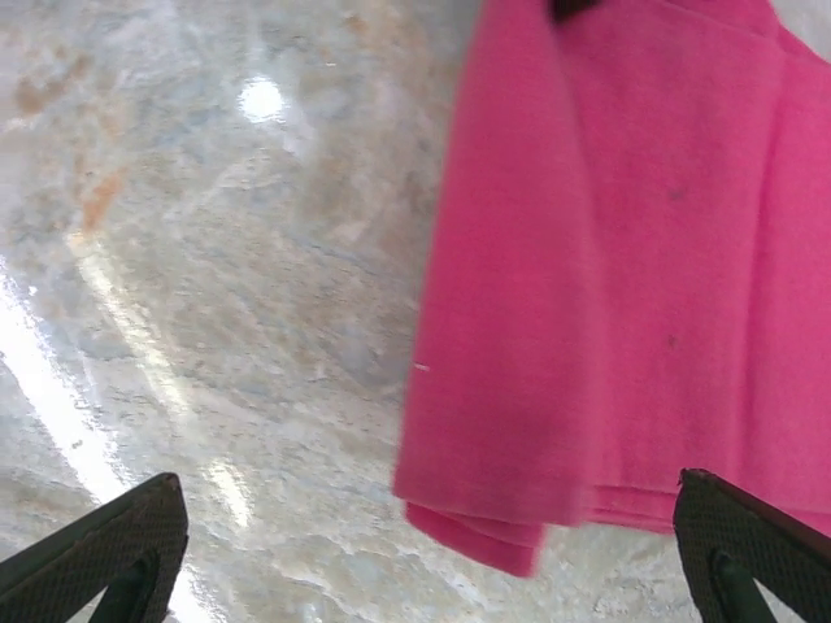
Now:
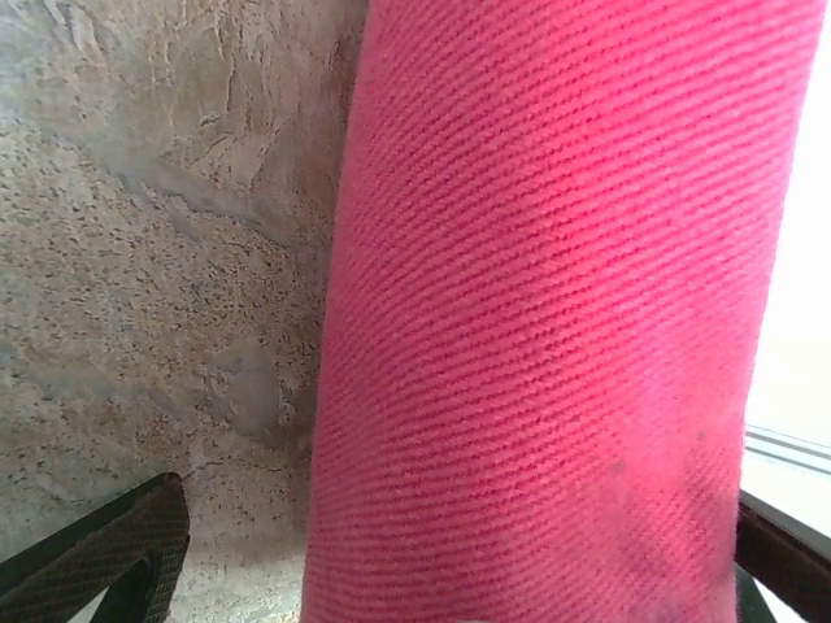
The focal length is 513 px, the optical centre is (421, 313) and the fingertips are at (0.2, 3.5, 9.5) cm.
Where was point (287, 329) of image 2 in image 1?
[375, 318]
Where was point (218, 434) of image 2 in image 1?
[331, 364]
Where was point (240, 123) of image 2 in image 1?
[350, 216]
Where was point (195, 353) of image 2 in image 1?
[321, 319]
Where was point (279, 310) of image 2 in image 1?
[370, 307]
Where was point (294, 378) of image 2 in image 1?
[378, 347]
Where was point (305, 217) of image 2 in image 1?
[386, 259]
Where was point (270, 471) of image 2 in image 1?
[362, 399]
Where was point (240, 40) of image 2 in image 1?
[351, 182]
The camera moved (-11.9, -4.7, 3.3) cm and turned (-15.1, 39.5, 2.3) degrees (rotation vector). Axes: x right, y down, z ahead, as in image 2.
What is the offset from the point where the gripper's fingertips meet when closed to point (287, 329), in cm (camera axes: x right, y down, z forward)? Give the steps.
Same point in image 1: (375, 318)
Lens distortion: small
Corrected for the turn = (375, 318) rotated by (15.1, -39.5, -2.3) degrees = (-104, 159)
Disparity in x = -104 - 287 = -391 px
Pixels from centre = -104 - 421 = -525 px
Depth = (focal length * move right - pixels from centre * move ahead) / disparity = (513 * (-11.9) - (-525) * 3.3) / (-391) = (-6104.7 - (-1732.5)) / (-391) = -4372.2 / (-391) = 11.2 cm
Right of the camera = (x - centre x) * depth / focal length = (287 - 421) * 11.2 / 513 = -2.9 cm
Down from the camera = (y - centre y) * depth / focal length = (329 - 313) * 11.2 / 513 = 0.3 cm
Offset = (right, down, depth) - fingertips = (-2.9, 0.3, 11.2) - (0.2, 3.5, 9.5) = (-3.1, -3.2, 1.7) cm
Would closing now pinch that exact spot? no
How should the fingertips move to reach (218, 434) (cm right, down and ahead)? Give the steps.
Same point in image 1: (331, 364)
Lens distortion: small
Corrected for the turn = (331, 364) rotated by (15.1, -39.5, -2.3) degrees = (-184, 227)
Disparity in x = -184 - 218 = -402 px
Pixels from centre = -184 - 421 = -605 px
Depth = (focal length * move right - pixels from centre * move ahead) / disparity = (513 * (-11.9) - (-605) * 3.3) / (-402) = (-6104.7 - (-1996.5)) / (-402) = -4108.2 / (-402) = 10.2 cm
Right of the camera = (x - centre x) * depth / focal length = (218 - 421) * 10.2 / 513 = -4.0 cm
Down from the camera = (y - centre y) * depth / focal length = (434 - 313) * 10.2 / 513 = 2.4 cm
Offset = (right, down, depth) - fingertips = (-4.0, 2.4, 10.2) - (0.2, 3.5, 9.5) = (-4.2, -1.1, 0.7) cm
Would closing now pinch that exact spot? maybe
